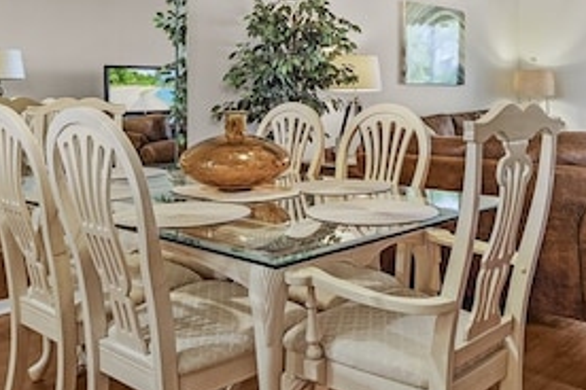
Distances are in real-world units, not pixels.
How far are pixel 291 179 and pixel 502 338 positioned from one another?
1166mm

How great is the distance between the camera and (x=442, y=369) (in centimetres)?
153

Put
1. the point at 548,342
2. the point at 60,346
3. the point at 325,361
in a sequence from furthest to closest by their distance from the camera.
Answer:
the point at 548,342 → the point at 60,346 → the point at 325,361

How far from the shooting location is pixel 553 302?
2.92 meters

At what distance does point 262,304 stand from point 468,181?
61 cm

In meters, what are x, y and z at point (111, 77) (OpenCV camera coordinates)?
(-0.96, -0.65, 3.73)

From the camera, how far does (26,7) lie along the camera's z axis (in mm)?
3446

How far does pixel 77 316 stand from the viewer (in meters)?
2.31

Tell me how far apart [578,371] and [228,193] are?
1.50 meters

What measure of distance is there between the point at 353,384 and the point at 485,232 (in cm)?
160

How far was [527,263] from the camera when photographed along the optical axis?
5.50ft

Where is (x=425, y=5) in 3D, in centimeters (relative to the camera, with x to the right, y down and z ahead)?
(118, -169, 568)

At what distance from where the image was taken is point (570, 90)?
6652 millimetres

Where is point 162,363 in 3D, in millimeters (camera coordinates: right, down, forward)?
(-302, 396, 1734)

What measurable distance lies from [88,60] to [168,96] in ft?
1.62

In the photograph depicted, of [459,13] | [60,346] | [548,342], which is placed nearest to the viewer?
[60,346]

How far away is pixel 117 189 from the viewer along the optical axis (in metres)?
2.49

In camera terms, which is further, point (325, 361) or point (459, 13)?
point (459, 13)

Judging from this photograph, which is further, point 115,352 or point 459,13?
point 459,13

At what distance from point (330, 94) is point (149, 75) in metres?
1.53

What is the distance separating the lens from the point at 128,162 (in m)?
1.58

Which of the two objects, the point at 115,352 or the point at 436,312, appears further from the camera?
the point at 115,352

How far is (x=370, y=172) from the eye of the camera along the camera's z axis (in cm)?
289
